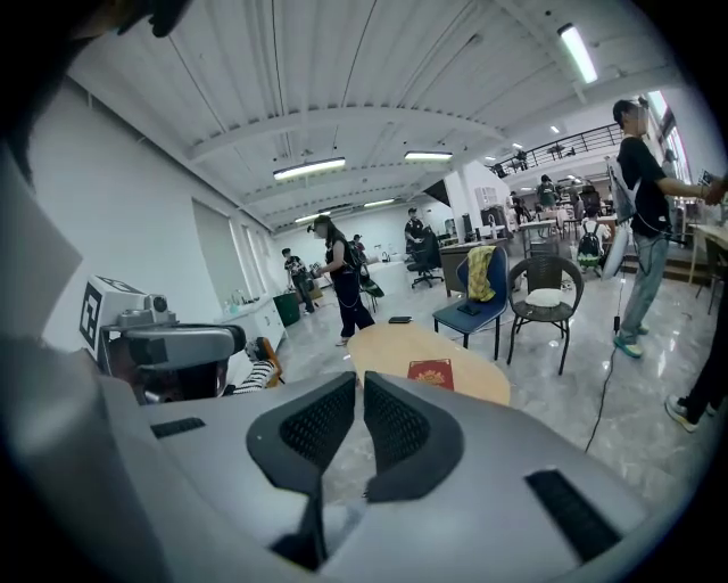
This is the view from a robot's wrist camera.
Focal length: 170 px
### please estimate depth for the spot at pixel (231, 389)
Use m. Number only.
0.83

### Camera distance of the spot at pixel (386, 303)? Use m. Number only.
2.96

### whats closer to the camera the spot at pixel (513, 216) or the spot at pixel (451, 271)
spot at pixel (451, 271)

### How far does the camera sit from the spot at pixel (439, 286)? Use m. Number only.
2.97

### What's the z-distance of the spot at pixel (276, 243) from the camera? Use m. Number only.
4.66

